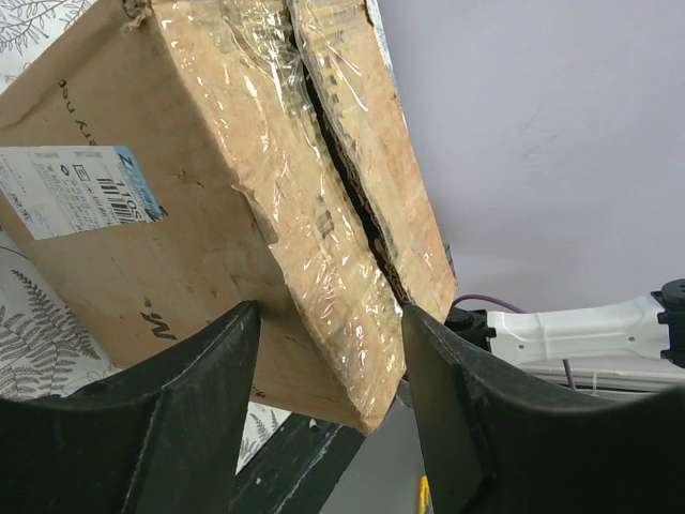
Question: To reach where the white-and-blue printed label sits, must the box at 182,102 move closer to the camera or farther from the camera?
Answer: farther

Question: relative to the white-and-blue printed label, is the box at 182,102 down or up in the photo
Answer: up

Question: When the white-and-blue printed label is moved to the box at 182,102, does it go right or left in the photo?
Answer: right

